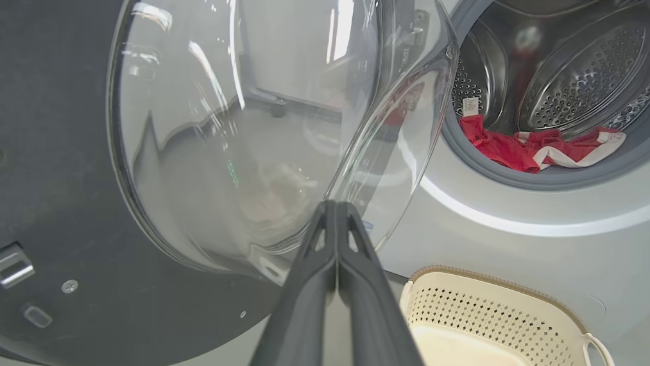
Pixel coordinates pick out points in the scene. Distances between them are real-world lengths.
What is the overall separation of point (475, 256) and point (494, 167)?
168 mm

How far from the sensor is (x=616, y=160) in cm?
38.4

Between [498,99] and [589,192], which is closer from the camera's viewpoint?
[589,192]

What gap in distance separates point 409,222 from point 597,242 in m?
0.278

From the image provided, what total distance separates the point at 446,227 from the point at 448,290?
0.109m

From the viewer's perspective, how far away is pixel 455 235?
51.8 centimetres

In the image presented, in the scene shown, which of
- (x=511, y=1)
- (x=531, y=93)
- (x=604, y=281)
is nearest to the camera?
(x=604, y=281)

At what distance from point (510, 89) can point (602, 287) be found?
430mm

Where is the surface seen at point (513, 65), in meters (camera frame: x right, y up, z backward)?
(0.406, 0.253, -0.639)

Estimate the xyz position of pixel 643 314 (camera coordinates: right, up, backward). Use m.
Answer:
(0.526, -0.219, -0.465)

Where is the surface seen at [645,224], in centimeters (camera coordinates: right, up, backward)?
(44.2, -5.8, -39.1)

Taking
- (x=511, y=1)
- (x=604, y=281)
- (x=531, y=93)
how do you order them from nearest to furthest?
(x=604, y=281), (x=511, y=1), (x=531, y=93)

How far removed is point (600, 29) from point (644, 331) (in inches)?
24.14

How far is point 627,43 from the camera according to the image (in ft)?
1.754

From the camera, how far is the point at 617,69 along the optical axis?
1.834 feet

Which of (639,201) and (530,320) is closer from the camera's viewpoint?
(639,201)

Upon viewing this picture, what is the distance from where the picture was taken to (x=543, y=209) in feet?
1.492

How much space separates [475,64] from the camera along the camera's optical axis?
25.72 inches

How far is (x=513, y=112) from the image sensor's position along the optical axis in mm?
686

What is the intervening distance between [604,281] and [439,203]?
288 mm

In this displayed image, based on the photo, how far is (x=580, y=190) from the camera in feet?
1.381

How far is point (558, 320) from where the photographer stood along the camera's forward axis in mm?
464

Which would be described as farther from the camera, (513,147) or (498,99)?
(498,99)
